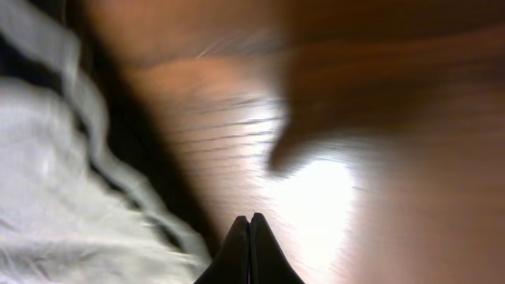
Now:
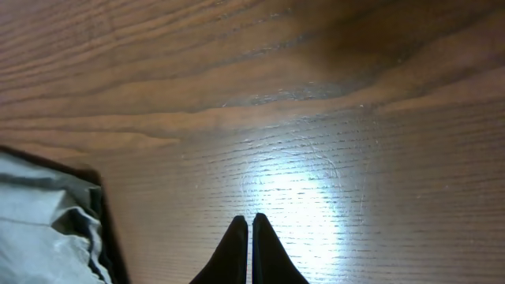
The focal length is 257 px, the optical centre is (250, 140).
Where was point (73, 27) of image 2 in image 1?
out of view
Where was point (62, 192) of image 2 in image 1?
out of view
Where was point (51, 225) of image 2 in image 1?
out of view
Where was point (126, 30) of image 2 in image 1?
out of view
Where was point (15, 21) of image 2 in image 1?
out of view
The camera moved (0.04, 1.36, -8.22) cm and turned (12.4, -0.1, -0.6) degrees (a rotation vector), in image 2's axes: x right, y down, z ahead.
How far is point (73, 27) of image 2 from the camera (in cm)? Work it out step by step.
In image 1: out of view, so can't triangulate
Depth ≈ 19.7 cm
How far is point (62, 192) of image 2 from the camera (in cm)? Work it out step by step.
In image 1: out of view, so can't triangulate
Depth ≈ 24.4 cm
